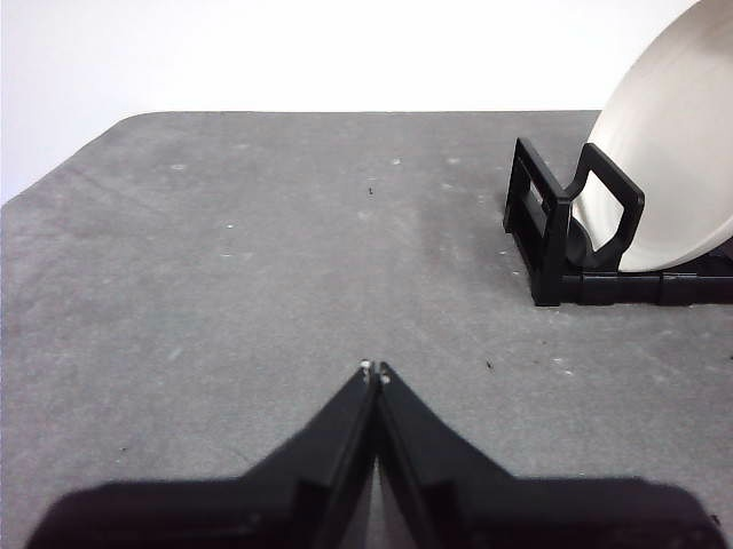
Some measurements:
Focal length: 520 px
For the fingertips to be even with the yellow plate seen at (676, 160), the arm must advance 26.2 cm.
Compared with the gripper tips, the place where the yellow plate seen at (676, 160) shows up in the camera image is higher.
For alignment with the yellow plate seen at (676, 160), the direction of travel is right.
